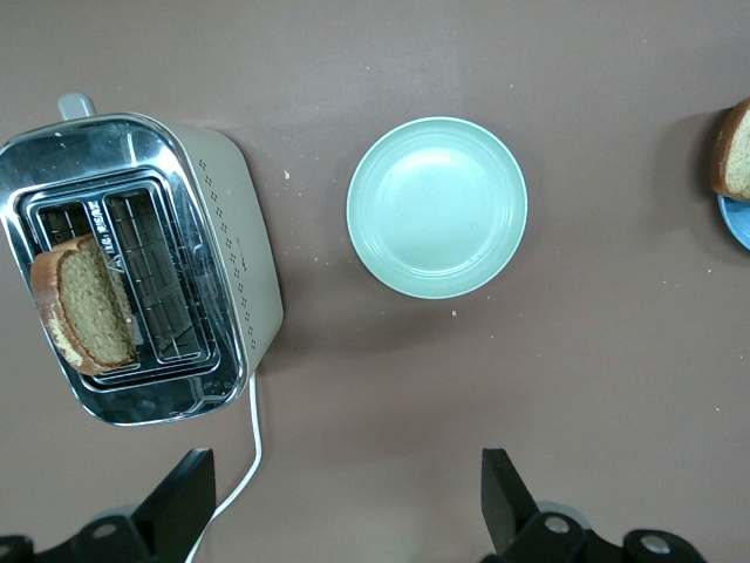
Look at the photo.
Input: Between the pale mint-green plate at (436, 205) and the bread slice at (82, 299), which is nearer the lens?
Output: The closer one is the bread slice.
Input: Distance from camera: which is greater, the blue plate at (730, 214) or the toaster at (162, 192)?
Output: The blue plate is further.
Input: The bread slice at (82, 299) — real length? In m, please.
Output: It's about 0.101 m long.
